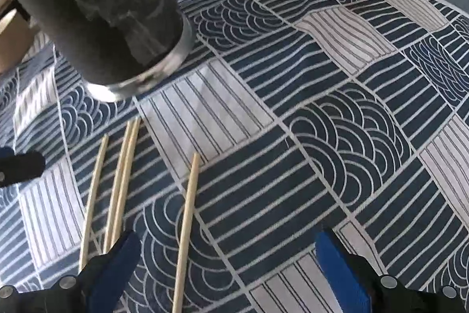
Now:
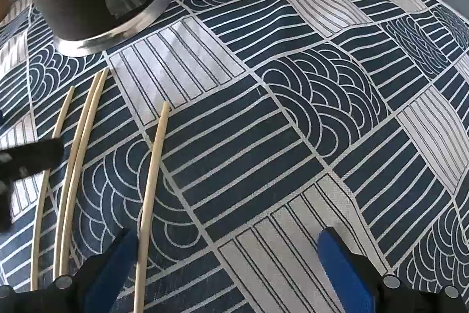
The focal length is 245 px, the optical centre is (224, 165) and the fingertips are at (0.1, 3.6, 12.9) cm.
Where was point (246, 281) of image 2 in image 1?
out of view
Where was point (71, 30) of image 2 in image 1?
[98, 75]
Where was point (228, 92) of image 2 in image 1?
[258, 144]
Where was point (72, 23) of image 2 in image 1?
[98, 69]
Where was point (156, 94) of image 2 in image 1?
[189, 146]
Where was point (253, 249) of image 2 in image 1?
[280, 291]
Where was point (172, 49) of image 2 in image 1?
[201, 97]
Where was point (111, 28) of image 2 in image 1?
[139, 73]
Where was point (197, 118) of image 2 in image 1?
[230, 171]
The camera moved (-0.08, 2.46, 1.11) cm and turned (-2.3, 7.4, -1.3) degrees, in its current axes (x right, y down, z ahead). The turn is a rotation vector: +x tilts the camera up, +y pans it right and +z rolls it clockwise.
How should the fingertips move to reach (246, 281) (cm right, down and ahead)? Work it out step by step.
Match in image 1: out of view, so can't triangulate
Estimated depth ≈ 11.1 cm
Right of the camera ≈ 1.1 cm
Down from the camera ≈ 5.7 cm
Offset = (right, down, depth) - fingertips = (1.1, 5.7, 11.1) - (0.1, 3.6, 12.9) = (1.0, 2.1, -1.8) cm
Would the fingertips close on that exact spot? maybe
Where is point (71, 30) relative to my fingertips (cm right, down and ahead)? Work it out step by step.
Match in image 1: (98, 75)
Lens distortion: too large to triangulate
Estimated depth ≈ 14.0 cm
Right of the camera ≈ -11.8 cm
Down from the camera ≈ -10.5 cm
Offset = (right, down, depth) - fingertips = (-11.8, -10.5, 14.0) - (0.1, 3.6, 12.9) = (-11.9, -14.1, 1.1) cm
Would the fingertips close on that exact spot? no
